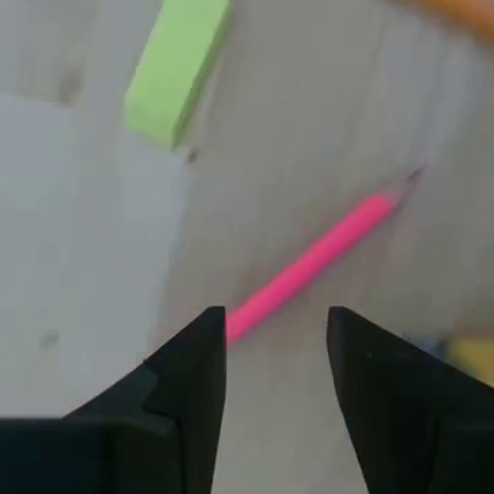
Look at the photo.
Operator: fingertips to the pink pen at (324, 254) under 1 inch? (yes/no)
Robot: No.
